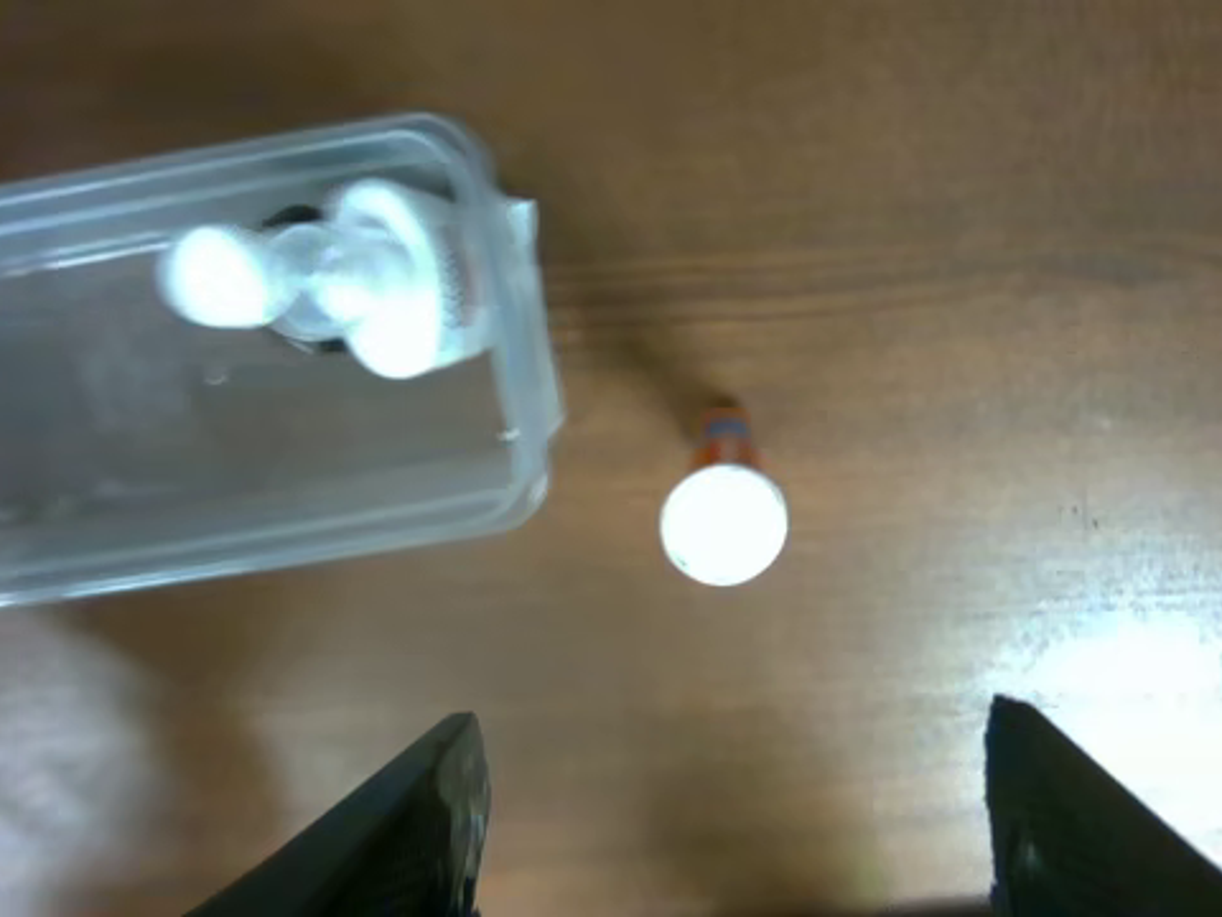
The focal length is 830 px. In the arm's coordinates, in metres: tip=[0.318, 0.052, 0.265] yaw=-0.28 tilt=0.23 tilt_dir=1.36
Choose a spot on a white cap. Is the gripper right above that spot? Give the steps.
White cap: at (724, 518)
Going straight down, the gripper lands at: (713, 483)
Offset right in the image ≈ 0.003 m
Offset up in the image ≈ -0.010 m
Image right, in the arm's axes = (cos(yaw), sin(yaw)) = (cos(-0.28), sin(-0.28)) = (0.961, -0.276)
Image up, in the arm's axes = (-sin(yaw), cos(yaw)) = (0.276, 0.961)
Move = offset right × image right + offset up × image up = 0.003 × (0.961, -0.276) + (-0.010) × (0.276, 0.961) = (0.000, -0.010) m
New position = tip + move = (0.318, 0.052) + (0.000, -0.010) = (0.318, 0.042) m
Distance to move = √(0.000² + (-0.010)²) = 0.010 m
Lined up (within 0.02 m)? 0.010 < 0.02, so yes
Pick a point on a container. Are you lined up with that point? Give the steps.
Container: at (141, 449)
Going straight down, the gripper lands at: (713, 483)
Offset right in the image ≈ -0.264 m
Offset up in the image ≈ -0.020 m (measured parallel to the ground, though from here the point appears above the landing spot)
Image right, in the arm's axes = (cos(yaw), sin(yaw)) = (cos(-0.28), sin(-0.28)) = (0.961, -0.276)
Image up, in the arm's axes = (-sin(yaw), cos(yaw)) = (0.276, 0.961)
Move = offset right × image right + offset up × image up = -0.264 × (0.961, -0.276) + (-0.020) × (0.276, 0.961) = (-0.259, 0.054) m
New position = tip + move = (0.318, 0.052) + (-0.259, 0.054) = (0.059, 0.106) m
Distance to move = √((-0.259)² + 0.054²) = 0.265 m
Lined up (within 0.02 m)? 0.265 ≥ 0.02, so no
